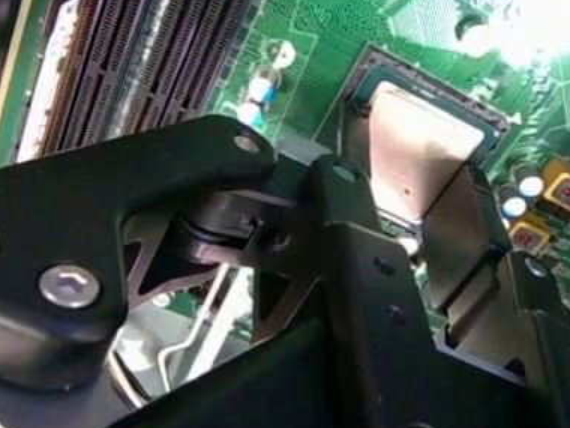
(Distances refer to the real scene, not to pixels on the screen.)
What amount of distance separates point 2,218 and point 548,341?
82 mm

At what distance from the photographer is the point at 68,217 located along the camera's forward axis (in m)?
0.079

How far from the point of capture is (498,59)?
5.51 inches

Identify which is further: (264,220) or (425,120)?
(425,120)

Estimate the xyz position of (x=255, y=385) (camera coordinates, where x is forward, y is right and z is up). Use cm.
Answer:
(7.0, -0.3, -2.0)

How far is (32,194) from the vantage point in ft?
0.262

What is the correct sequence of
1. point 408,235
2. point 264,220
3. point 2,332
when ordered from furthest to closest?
1. point 408,235
2. point 264,220
3. point 2,332

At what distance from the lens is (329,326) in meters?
0.082

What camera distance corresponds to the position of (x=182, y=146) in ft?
0.335

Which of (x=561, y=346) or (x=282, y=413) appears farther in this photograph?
(x=561, y=346)

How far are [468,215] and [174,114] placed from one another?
0.255ft

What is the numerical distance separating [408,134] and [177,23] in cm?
6.2

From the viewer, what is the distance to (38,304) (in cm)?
6.7

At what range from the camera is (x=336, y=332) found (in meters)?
0.079

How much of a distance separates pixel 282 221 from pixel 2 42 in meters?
0.063

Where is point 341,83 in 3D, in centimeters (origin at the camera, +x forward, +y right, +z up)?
(14.8, 1.4, 3.3)

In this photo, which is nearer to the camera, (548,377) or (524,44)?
(548,377)

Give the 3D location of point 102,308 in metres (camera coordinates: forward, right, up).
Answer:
(0.069, -0.020, -0.011)

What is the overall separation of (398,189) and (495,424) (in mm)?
85

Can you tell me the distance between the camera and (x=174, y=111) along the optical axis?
15.4 cm

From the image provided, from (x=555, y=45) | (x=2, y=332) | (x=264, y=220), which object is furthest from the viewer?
(x=555, y=45)

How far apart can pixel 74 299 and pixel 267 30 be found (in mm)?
94

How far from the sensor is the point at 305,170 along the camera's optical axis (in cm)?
11.8
